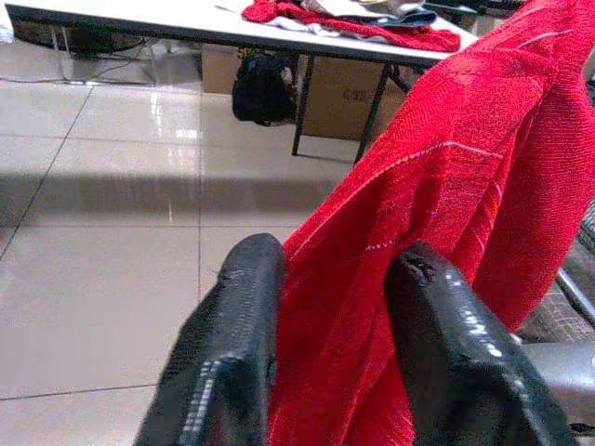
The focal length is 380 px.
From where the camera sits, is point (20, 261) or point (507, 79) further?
point (20, 261)

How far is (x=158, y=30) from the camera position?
67.1 centimetres

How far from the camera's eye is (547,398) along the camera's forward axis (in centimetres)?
5.7

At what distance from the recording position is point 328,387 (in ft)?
0.34

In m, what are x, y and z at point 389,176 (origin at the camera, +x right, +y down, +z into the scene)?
(0.022, -0.011, 0.089)

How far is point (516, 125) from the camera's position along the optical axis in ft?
0.33

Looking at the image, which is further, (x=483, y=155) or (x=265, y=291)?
(x=483, y=155)

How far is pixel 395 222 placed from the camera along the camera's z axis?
89 millimetres

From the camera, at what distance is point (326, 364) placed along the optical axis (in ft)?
0.34

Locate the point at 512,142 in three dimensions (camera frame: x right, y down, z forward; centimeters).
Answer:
(5.9, -2.2, 10.1)

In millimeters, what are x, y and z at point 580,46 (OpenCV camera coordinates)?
(82, -51, 107)

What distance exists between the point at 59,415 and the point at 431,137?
1004mm

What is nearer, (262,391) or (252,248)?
(262,391)

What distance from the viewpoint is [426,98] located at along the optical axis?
103 mm

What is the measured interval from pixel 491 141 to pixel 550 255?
0.05 meters

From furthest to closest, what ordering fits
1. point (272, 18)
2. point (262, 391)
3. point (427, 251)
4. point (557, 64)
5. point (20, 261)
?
point (20, 261)
point (272, 18)
point (557, 64)
point (427, 251)
point (262, 391)

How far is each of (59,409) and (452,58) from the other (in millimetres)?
1013

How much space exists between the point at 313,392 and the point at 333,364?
11 millimetres

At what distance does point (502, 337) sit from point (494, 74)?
0.248ft

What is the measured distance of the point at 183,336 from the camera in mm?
65

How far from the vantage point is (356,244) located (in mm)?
93

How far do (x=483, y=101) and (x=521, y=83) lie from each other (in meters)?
0.01

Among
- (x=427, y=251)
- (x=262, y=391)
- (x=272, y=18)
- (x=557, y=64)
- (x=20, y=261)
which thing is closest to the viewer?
(x=262, y=391)
